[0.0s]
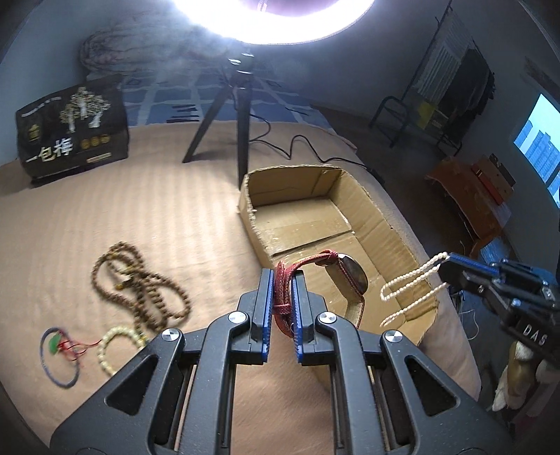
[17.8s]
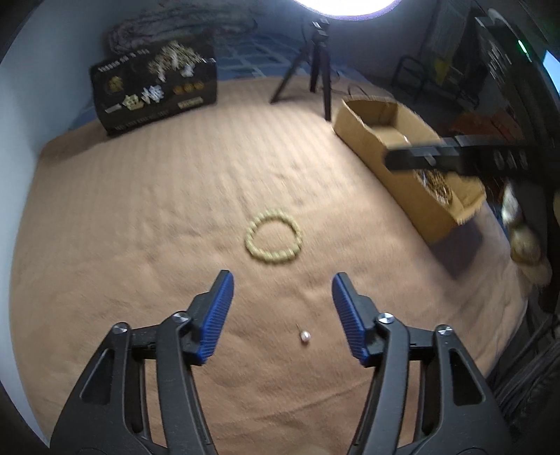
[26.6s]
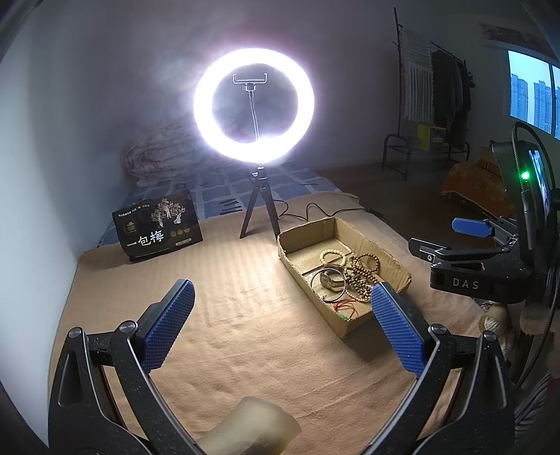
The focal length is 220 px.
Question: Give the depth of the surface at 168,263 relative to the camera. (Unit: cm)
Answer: 50.0 cm

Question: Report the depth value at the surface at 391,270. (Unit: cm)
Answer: 38.6 cm

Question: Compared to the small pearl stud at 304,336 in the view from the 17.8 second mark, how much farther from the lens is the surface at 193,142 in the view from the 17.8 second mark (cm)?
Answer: 12.6 cm

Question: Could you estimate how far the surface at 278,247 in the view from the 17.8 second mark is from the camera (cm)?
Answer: 22.1 cm

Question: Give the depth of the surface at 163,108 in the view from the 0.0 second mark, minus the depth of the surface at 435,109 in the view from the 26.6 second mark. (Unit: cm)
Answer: -114.1 cm

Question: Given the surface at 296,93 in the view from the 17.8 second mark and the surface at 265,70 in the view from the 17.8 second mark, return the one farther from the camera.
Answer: the surface at 265,70 in the view from the 17.8 second mark

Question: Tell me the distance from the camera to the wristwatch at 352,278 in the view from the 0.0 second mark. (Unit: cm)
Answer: 11.9 cm

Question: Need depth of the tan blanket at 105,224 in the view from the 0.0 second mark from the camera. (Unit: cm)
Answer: 21.6 cm

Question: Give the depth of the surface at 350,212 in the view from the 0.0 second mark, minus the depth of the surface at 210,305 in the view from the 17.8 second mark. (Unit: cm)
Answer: 24.0 cm

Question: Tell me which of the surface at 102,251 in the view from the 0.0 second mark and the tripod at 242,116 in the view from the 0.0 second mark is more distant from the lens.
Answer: the tripod at 242,116 in the view from the 0.0 second mark

